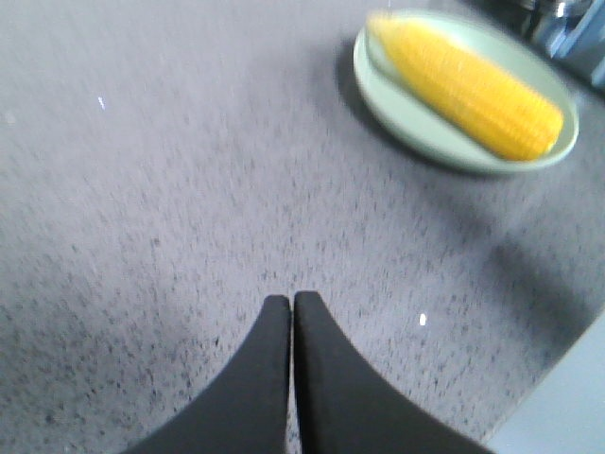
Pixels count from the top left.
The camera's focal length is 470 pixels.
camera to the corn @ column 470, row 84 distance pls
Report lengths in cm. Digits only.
36.9
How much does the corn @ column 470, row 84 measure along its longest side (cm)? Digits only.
18.4
